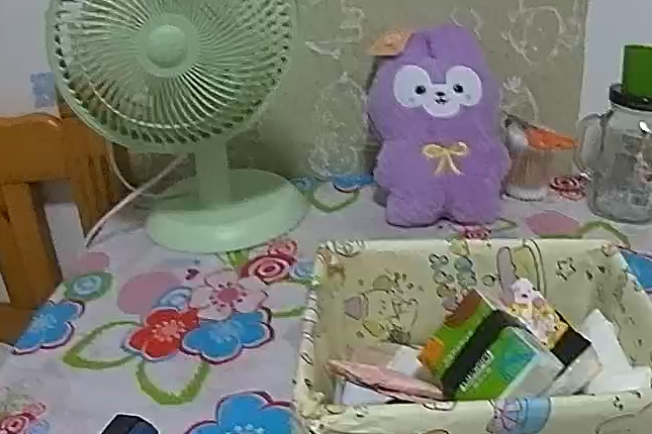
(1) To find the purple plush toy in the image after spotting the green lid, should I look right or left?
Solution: left
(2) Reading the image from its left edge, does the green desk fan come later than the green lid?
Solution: no
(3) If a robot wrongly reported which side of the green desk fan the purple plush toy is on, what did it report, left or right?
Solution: left
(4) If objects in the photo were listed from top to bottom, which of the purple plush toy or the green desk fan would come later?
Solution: the purple plush toy
